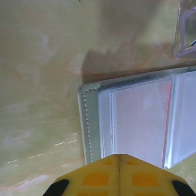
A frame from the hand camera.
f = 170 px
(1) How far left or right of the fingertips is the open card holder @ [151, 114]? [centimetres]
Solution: Right: 2.4 cm
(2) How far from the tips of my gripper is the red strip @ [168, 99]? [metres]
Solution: About 0.064 m
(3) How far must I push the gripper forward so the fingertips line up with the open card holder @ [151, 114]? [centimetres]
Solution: About 3.8 cm
